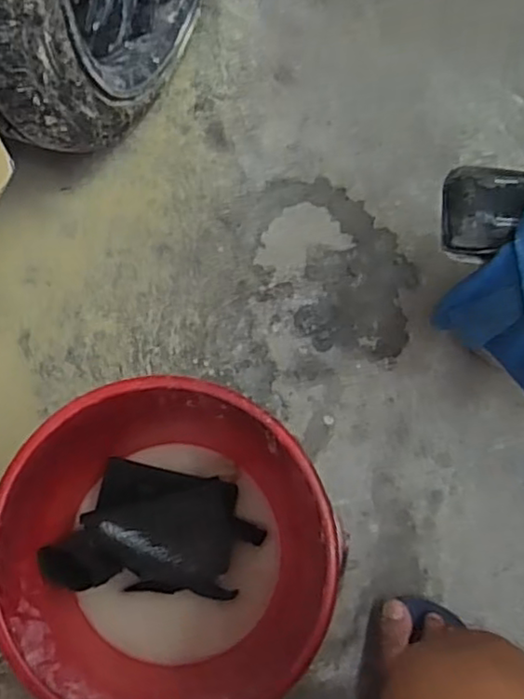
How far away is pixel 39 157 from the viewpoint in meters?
0.848

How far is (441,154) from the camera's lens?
0.933m

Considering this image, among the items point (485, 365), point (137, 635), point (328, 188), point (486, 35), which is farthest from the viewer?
point (486, 35)

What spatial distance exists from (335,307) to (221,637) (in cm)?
40.9

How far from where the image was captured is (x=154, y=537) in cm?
63.4

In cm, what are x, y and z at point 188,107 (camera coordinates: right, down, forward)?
(-10.7, -34.3, 91.4)

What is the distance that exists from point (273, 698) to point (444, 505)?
1.180 ft

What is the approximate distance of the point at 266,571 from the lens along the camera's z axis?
65.9 cm

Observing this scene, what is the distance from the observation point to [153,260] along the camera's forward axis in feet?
2.733

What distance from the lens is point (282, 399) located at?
0.785 meters

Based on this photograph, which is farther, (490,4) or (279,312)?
(490,4)

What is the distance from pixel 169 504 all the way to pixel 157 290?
0.295 m

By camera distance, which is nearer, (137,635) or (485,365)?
(137,635)

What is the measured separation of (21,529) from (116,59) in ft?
1.837

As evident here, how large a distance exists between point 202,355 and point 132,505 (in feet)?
0.742

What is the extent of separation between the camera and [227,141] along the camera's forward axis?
90.1 centimetres

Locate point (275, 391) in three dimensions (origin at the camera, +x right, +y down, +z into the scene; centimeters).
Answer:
(1.3, 5.1, 78.9)

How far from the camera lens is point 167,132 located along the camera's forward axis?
0.899 metres

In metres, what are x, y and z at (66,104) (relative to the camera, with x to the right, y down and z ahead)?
(-0.193, -0.240, 0.624)

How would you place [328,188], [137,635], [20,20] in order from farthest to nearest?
[328,188] > [137,635] > [20,20]

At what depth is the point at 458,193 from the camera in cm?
65.7

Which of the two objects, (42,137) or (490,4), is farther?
(490,4)

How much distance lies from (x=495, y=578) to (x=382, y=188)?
1.661ft
